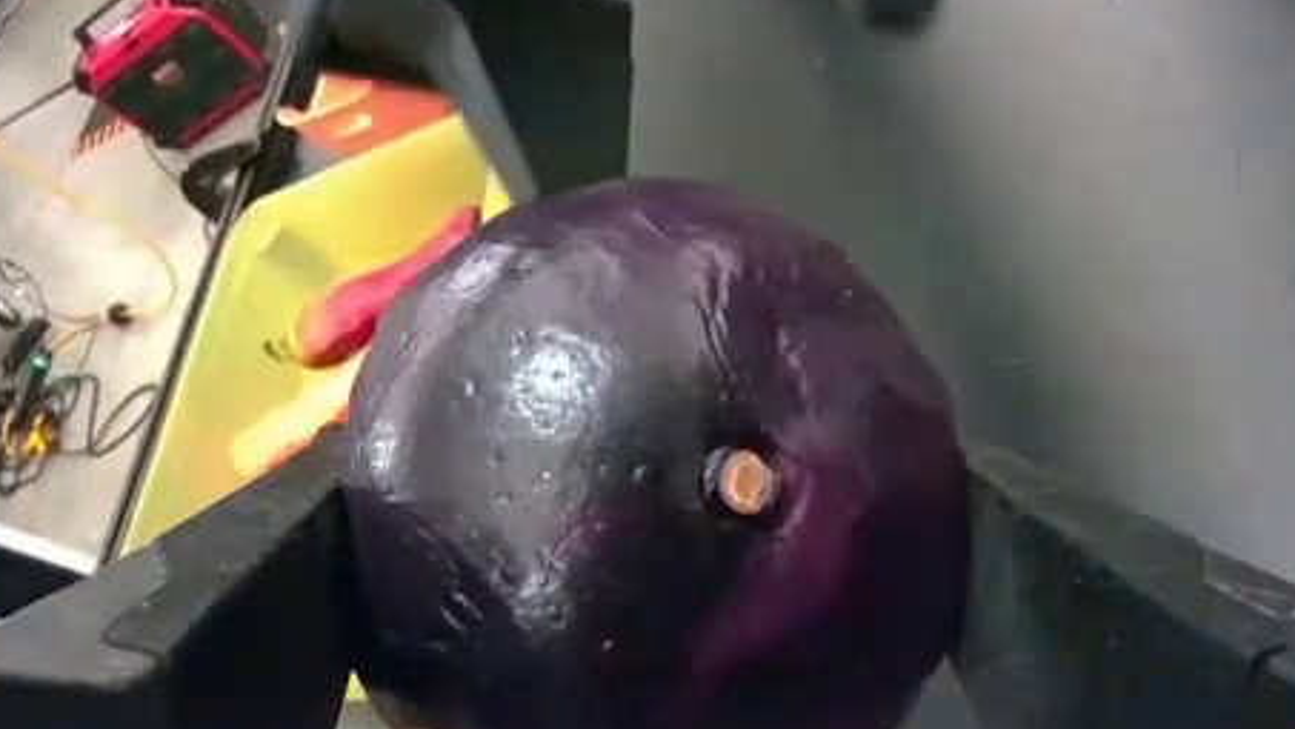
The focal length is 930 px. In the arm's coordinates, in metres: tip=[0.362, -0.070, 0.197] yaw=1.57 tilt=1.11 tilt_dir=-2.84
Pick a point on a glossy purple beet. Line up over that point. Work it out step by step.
Glossy purple beet: at (658, 496)
Where the gripper would land: (648, 467)
Offset right in the picture ≈ 0.011 m
Offset up in the picture ≈ -0.016 m
Picture right, in the arm's axes = (cos(yaw), sin(yaw)) = (cos(1.57), sin(1.57)) = (0.001, 1.000)
Picture up, in the arm's axes = (-sin(yaw), cos(yaw)) = (-1.000, 0.001)
Move = offset right × picture right + offset up × picture up = 0.011 × (0.001, 1.000) + (-0.016) × (-1.000, 0.001) = (0.016, 0.011) m
New position = tip + move = (0.362, -0.070) + (0.016, 0.011) = (0.378, -0.059) m
Length of the move = √(0.016² + 0.011²) = 0.019 m
Lined up to begin with (within 0.02 m)? 0.019 < 0.02, so yes
